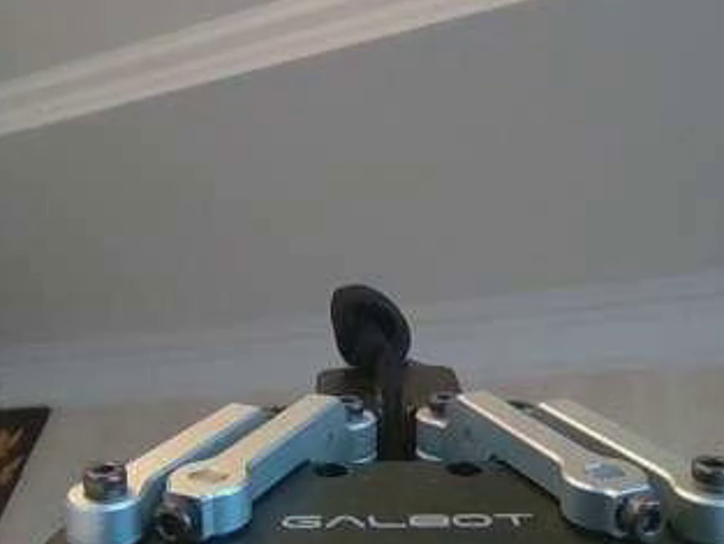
The 3D distance between point (75,47) and point (514,366) comes to 1.4 meters.
From the viewpoint of this photo, point (514,366) is 2.5 meters away.
The real-world distance between point (153,45) and point (89,427) is approximately 1.4 meters.
